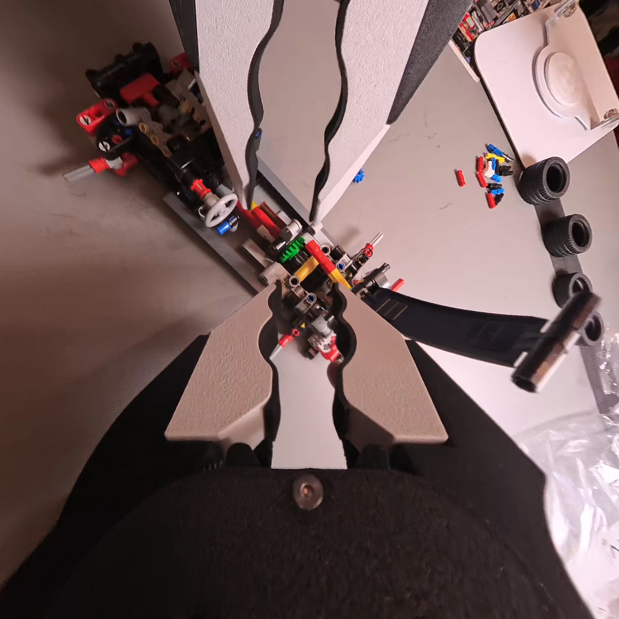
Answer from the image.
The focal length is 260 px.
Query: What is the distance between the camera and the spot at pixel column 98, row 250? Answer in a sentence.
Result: Seen from the camera, the spot at pixel column 98, row 250 lies at a depth of 0.165 meters.
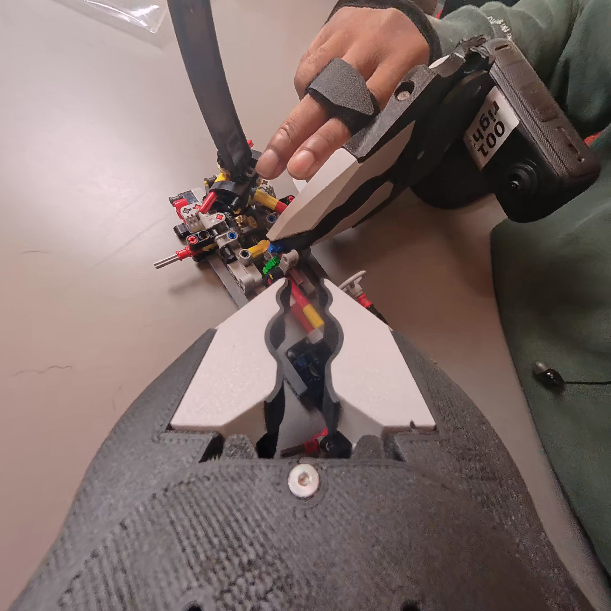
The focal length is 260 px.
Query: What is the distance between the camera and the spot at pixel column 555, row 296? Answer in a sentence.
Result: Seen from the camera, the spot at pixel column 555, row 296 lies at a depth of 0.226 meters.
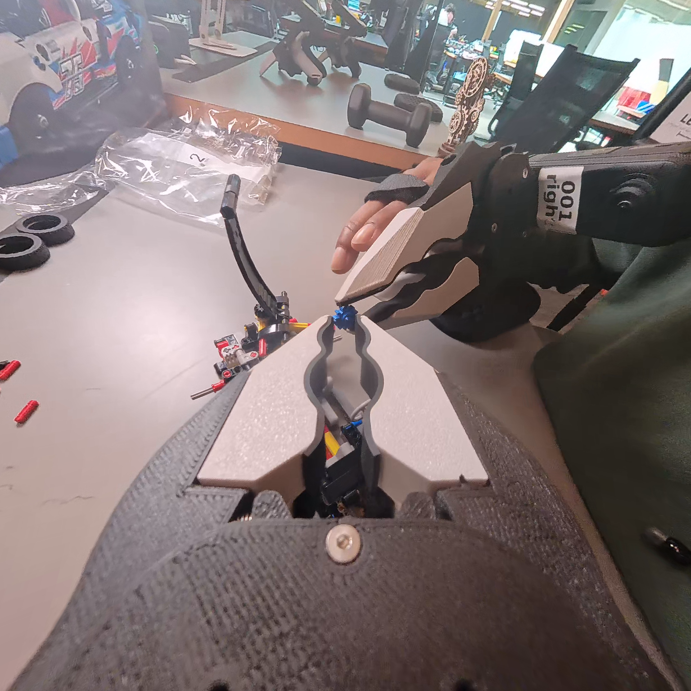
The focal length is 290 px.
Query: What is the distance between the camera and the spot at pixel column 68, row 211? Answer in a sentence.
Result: Seen from the camera, the spot at pixel column 68, row 211 lies at a depth of 0.344 meters.
